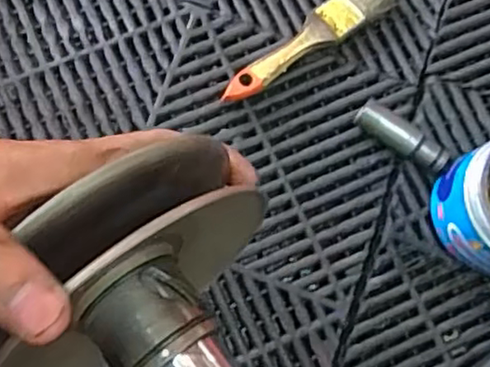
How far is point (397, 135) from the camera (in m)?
0.52
